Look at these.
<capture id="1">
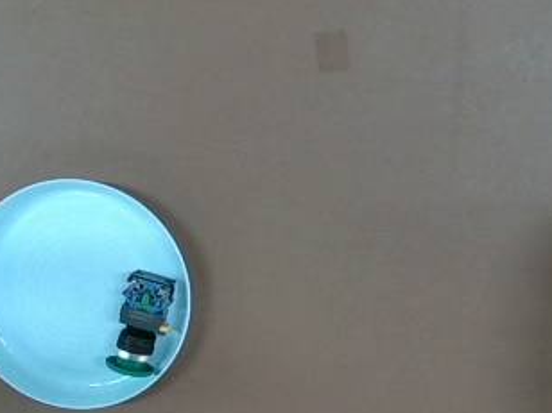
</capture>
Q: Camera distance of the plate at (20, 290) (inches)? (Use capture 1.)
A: 21.9 inches
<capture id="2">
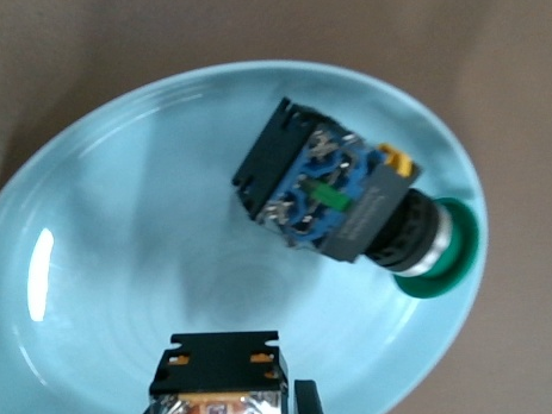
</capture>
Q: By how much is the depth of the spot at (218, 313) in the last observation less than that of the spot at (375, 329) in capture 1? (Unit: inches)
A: 14.4 inches
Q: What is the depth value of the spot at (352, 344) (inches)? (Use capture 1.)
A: 21.5 inches
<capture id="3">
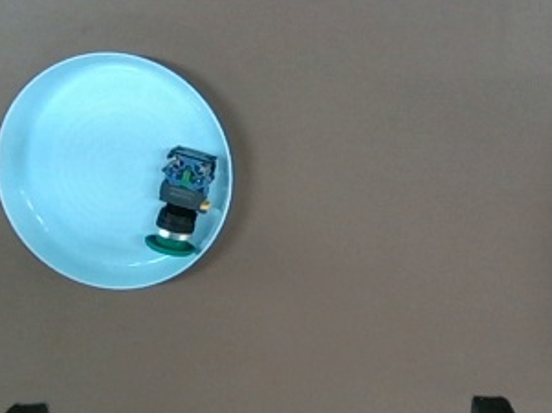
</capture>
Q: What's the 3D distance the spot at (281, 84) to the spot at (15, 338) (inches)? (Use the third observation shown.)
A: 12.1 inches
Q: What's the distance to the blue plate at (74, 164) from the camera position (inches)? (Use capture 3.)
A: 22.3 inches
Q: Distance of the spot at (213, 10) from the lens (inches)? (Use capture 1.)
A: 20.9 inches
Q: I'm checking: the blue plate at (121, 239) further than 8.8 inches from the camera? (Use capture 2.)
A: No
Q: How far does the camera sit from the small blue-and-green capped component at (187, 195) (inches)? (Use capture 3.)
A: 20.9 inches
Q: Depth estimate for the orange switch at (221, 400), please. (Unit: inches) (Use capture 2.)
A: 4.2 inches
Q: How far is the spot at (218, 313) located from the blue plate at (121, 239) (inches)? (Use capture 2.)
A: 2.0 inches
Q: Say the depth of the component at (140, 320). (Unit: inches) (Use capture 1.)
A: 20.5 inches
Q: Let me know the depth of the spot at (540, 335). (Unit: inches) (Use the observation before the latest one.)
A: 9.9 inches
